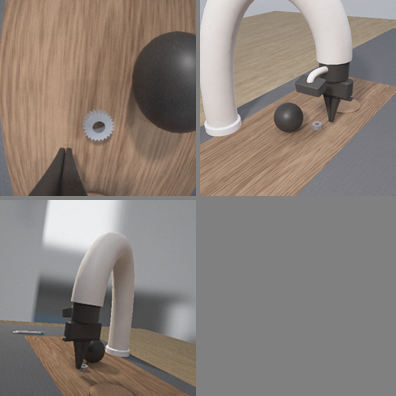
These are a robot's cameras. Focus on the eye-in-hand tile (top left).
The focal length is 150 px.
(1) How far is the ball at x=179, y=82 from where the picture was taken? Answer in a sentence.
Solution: From the viewpoint of this photo, the ball at x=179, y=82 is 69 millimetres away.
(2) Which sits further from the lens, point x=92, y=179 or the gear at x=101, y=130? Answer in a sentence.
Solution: Seen from the camera, of the gear at x=101, y=130 and point x=92, y=179 the further one is point x=92, y=179.
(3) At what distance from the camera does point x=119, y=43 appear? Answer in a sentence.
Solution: The camera's distance to point x=119, y=43 comes out to 122 millimetres.
